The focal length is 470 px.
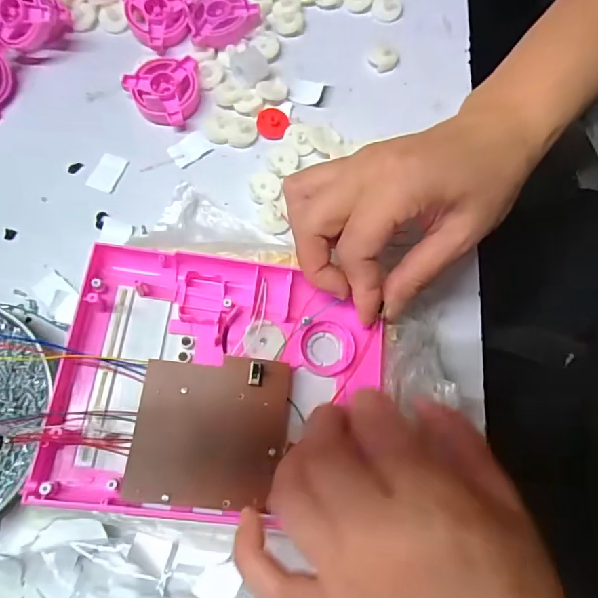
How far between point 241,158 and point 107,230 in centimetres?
10.6

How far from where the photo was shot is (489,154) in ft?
0.72

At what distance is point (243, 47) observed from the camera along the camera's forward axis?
0.36 metres

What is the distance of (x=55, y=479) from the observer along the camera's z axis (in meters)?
0.22

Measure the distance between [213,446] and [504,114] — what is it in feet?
0.73

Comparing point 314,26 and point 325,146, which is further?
point 314,26

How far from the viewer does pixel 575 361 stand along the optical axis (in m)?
0.29

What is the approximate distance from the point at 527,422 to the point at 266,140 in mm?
257

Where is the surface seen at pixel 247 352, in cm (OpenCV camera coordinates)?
(-2.8, 2.9, 25.7)

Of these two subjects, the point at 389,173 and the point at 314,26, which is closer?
the point at 389,173

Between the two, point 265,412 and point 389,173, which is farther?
point 265,412

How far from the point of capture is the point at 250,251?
0.27 m

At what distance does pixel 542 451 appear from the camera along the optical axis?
279 mm

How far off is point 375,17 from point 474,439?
0.33 meters

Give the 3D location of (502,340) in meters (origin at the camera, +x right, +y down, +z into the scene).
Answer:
(0.133, 0.027, 0.307)

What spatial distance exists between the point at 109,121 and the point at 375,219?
0.793ft

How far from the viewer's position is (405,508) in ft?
0.55

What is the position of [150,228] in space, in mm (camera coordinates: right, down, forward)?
(-102, -49, 321)

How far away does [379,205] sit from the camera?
216 mm

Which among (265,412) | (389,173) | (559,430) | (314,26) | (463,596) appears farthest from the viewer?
(314,26)

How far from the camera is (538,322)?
0.31m

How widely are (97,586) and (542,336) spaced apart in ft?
0.98

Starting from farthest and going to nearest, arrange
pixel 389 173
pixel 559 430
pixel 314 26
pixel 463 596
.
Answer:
1. pixel 314 26
2. pixel 559 430
3. pixel 389 173
4. pixel 463 596
